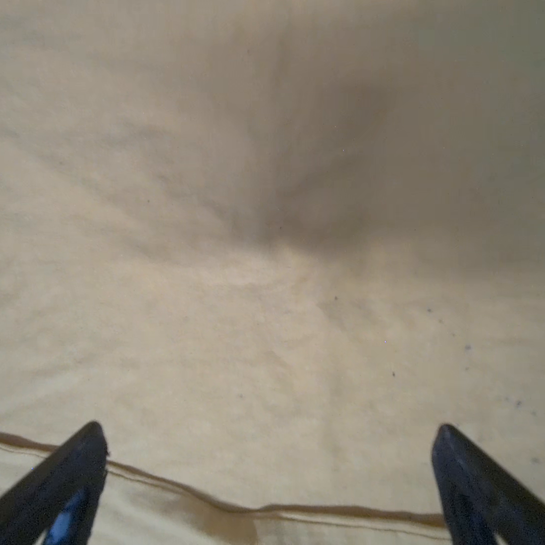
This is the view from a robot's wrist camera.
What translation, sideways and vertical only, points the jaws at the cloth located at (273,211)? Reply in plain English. Approximately 0 centimetres to the left and 3 centimetres up.
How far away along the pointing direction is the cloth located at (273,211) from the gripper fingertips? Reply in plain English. 9 centimetres along the approach axis.
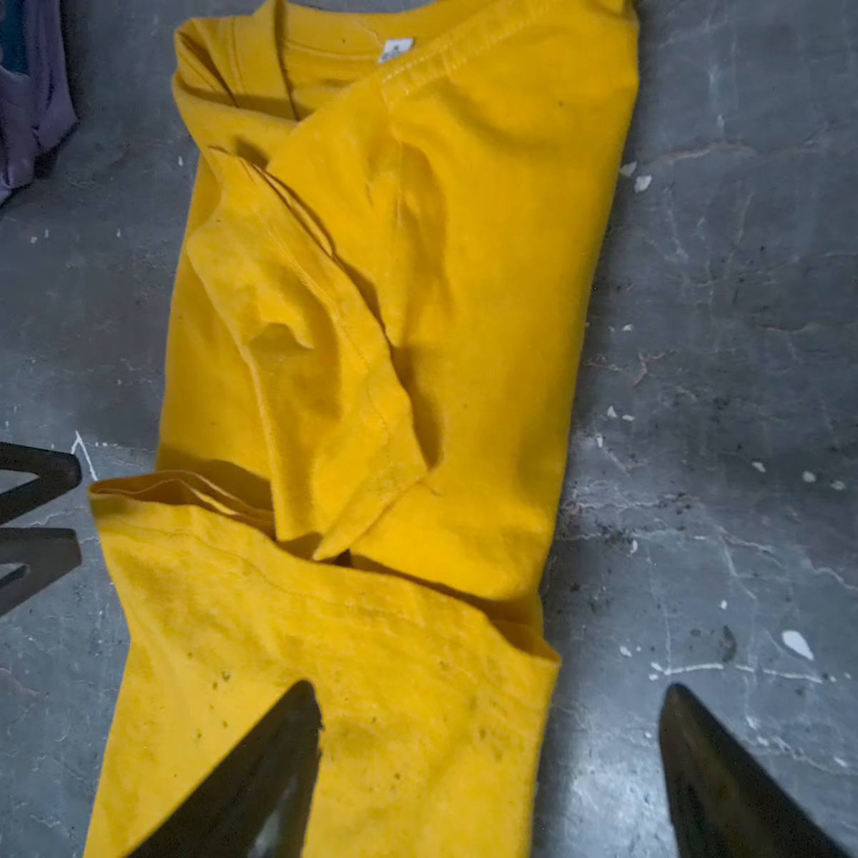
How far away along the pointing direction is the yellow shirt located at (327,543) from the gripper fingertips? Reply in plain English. 8 centimetres along the approach axis.
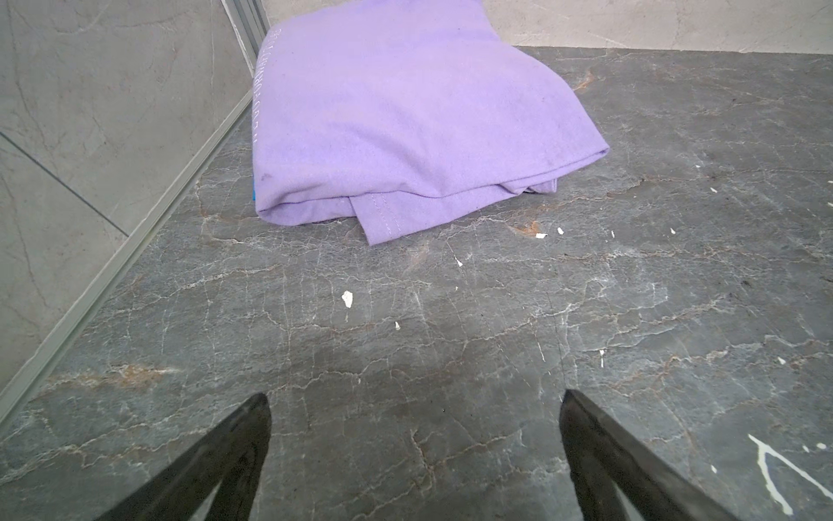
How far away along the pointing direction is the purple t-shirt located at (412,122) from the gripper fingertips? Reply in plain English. 15 centimetres along the approach axis.
